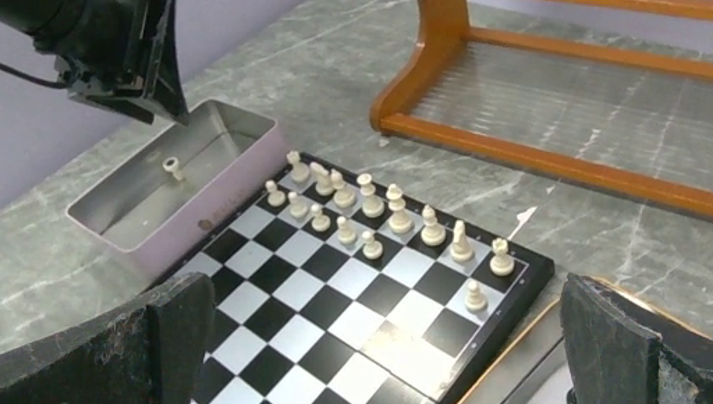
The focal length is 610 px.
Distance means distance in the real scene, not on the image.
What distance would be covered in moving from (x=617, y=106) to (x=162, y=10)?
41.9 cm

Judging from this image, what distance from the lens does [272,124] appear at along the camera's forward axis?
0.61m

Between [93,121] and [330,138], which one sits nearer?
[330,138]

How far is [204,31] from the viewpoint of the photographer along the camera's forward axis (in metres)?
0.83

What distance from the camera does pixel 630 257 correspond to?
0.45 m

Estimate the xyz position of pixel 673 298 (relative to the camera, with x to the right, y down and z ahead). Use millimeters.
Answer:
(227, 69, 413)

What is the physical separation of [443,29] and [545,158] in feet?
0.71

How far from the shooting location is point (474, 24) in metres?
0.74

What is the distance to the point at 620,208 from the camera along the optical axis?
1.583ft

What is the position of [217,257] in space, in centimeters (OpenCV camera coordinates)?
(-12.0, 4.8, 53.7)

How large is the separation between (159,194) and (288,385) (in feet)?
0.98

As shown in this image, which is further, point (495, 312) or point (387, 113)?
point (387, 113)

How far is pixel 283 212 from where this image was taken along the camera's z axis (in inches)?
21.88

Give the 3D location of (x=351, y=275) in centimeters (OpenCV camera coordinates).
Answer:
(-0.3, 5.8, 48.2)

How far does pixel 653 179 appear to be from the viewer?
472 millimetres

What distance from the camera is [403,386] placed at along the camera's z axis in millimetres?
404

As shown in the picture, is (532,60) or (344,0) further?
(344,0)

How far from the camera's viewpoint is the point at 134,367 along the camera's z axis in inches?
4.36

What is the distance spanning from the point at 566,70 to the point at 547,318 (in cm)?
31.5

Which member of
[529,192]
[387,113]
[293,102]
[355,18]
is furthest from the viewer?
[355,18]

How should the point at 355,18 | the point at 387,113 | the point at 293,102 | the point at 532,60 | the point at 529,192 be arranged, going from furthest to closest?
the point at 355,18 → the point at 293,102 → the point at 532,60 → the point at 387,113 → the point at 529,192

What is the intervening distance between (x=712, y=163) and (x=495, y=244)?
21.7 cm

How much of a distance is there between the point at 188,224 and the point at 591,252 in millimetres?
345
